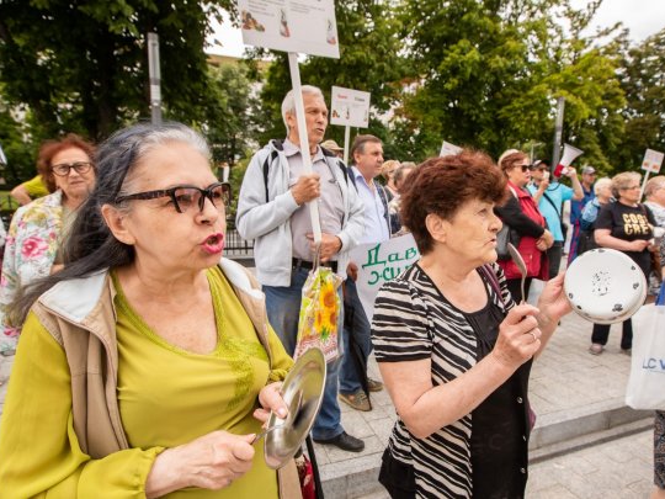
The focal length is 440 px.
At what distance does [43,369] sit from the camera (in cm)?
121

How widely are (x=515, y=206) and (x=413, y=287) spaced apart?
2.95m

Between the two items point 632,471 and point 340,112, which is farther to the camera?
point 340,112

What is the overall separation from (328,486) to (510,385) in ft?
5.69

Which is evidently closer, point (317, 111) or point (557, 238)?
point (317, 111)

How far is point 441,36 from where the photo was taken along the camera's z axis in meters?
16.6

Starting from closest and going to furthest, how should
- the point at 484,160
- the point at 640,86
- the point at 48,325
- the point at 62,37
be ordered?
the point at 48,325 < the point at 484,160 < the point at 62,37 < the point at 640,86

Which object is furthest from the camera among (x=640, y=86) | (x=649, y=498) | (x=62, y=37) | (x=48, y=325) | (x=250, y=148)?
(x=250, y=148)

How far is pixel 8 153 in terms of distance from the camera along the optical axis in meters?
18.7

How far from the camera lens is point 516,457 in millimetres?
1684

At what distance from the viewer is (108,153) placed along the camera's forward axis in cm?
141

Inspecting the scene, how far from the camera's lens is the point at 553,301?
63.2 inches

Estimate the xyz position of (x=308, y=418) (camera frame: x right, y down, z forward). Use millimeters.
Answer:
(-61, 450, 1184)

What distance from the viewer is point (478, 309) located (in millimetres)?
1787

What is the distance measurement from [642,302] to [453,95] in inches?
657

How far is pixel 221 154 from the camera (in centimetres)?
3288

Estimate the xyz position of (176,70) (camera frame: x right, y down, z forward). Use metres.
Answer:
(-3.81, -4.41, 11.29)

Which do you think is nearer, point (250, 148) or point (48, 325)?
point (48, 325)

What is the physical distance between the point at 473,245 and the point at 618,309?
558 mm

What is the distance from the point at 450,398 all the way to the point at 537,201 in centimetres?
449

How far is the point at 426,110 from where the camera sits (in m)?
17.0

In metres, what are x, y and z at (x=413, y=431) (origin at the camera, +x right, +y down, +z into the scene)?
(0.29, 0.65, 1.56)

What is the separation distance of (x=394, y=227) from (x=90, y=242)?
4.66 meters
